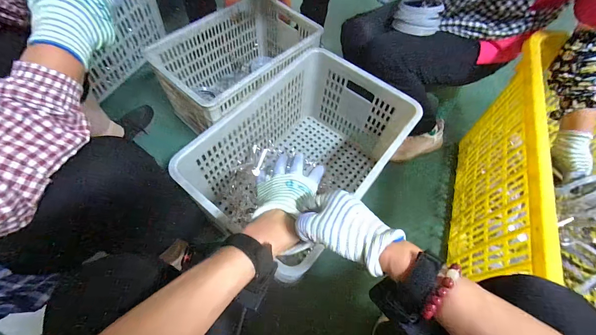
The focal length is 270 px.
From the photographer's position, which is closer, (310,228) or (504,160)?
(310,228)

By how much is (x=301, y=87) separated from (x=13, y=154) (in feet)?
2.16

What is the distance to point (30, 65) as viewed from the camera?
290 millimetres

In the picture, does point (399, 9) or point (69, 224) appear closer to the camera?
point (69, 224)

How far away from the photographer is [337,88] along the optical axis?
796 millimetres

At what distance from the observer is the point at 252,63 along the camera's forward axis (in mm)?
1050

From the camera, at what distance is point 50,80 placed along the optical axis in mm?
304

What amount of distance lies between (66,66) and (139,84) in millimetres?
788

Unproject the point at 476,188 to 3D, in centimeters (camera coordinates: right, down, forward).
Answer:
(47.2, 5.6, 70.6)

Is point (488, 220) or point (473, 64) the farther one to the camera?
point (473, 64)

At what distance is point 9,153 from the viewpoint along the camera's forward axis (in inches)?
10.33

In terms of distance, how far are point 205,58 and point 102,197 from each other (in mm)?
618

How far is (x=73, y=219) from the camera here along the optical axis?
0.41 meters

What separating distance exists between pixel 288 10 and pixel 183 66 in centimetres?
37.7

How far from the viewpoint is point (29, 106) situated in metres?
0.28

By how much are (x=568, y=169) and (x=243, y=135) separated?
0.78 m

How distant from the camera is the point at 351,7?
959mm

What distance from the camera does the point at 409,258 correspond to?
0.27m

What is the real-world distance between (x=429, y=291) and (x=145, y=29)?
1163 mm

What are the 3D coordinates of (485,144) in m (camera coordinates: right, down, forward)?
(0.520, -0.064, 0.741)

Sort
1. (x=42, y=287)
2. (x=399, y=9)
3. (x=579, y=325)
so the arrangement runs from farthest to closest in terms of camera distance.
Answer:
(x=399, y=9) > (x=42, y=287) > (x=579, y=325)

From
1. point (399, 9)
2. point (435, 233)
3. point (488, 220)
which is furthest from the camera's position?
point (435, 233)

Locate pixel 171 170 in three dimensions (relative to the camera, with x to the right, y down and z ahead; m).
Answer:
(-0.252, 0.006, 0.534)
